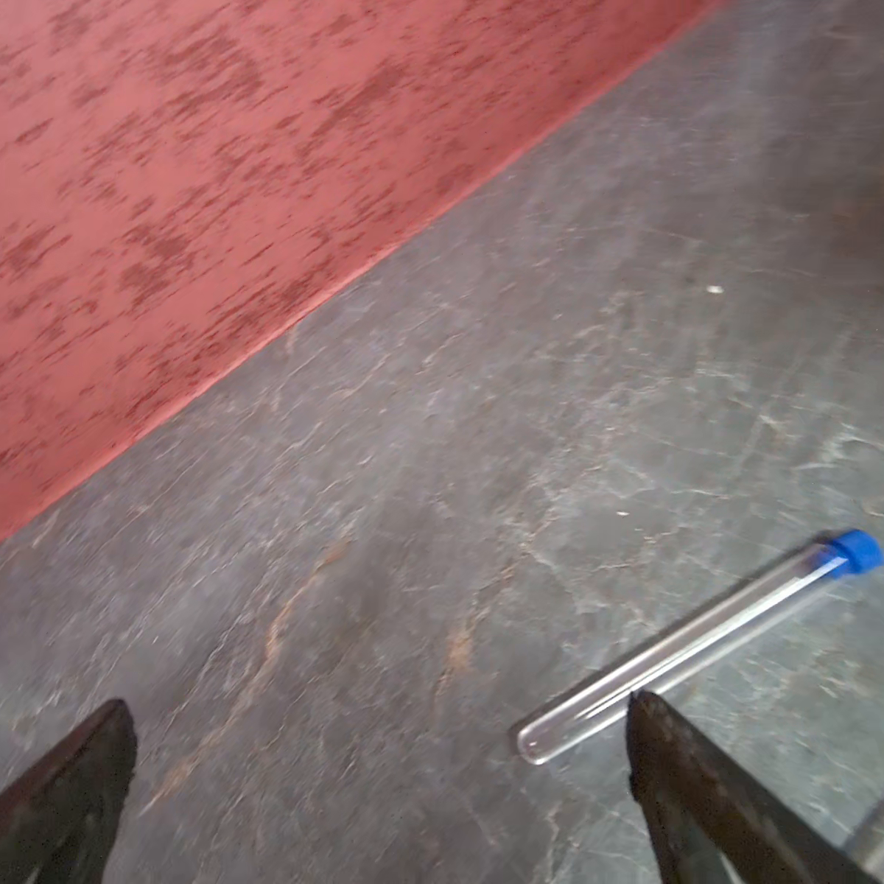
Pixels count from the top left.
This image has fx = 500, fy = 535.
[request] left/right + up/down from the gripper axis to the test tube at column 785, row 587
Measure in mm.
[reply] 168 mm right; 57 mm down
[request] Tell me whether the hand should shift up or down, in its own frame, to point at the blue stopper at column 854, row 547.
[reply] down
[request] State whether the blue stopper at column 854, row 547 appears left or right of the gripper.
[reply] right
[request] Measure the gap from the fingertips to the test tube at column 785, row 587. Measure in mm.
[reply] 202 mm
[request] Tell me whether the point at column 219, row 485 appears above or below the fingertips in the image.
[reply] above
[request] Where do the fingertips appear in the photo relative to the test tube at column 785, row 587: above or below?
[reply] below
